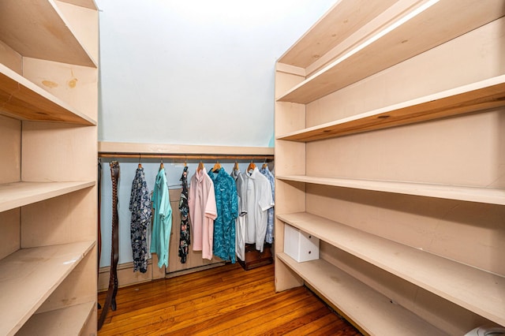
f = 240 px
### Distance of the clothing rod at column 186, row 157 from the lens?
1.93 m

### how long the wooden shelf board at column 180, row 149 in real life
1.32 m

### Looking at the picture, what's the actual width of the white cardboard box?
0.21 m

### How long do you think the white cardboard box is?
0.31 m

